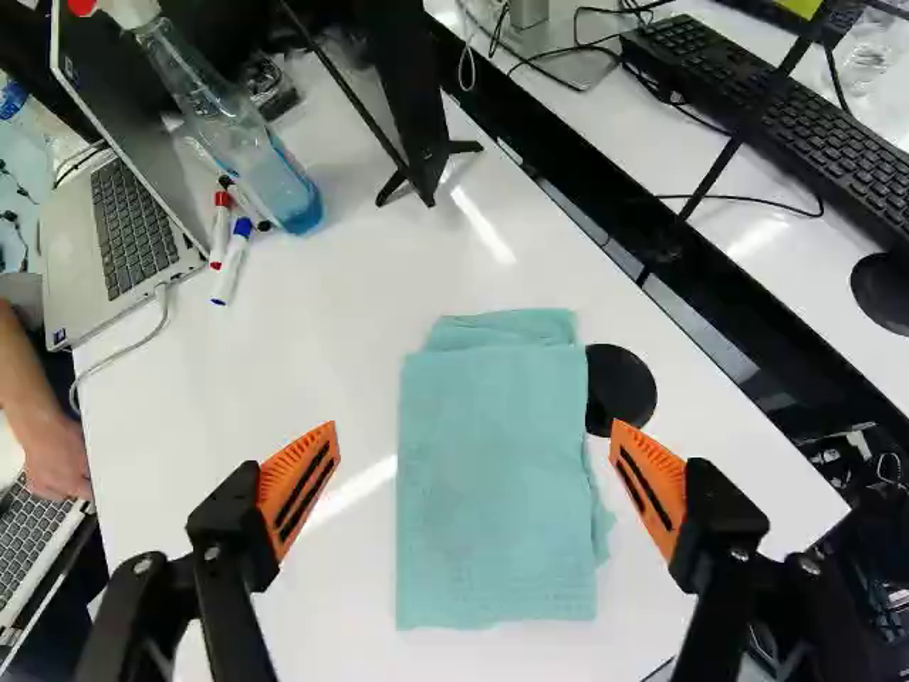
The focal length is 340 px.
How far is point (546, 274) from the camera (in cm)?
36.4
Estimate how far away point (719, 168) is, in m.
0.30
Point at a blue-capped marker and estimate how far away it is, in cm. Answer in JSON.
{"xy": [225, 277], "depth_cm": 40.2}
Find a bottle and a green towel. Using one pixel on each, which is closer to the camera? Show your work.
Bottle: at (229, 127), depth: about 31.4 cm
Green towel: at (503, 519), depth: about 27.5 cm
Depths: 27.5 < 31.4
Closer to the camera: green towel
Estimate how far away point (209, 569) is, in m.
0.10
